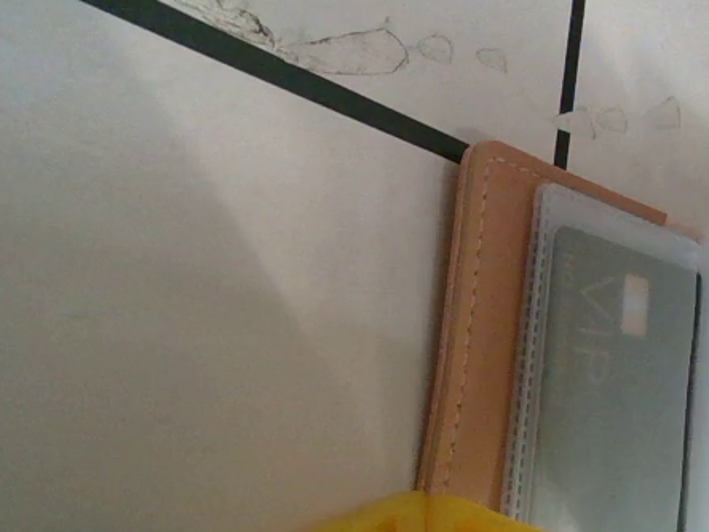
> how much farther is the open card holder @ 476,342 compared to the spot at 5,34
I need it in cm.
2.7
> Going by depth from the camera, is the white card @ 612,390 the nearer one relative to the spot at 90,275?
no
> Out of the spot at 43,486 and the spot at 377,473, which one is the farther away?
spot at 377,473
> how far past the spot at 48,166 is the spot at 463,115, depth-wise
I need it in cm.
3.4
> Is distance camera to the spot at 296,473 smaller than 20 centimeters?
yes
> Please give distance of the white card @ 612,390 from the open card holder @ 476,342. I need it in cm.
3.3
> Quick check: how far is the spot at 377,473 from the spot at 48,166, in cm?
5.9
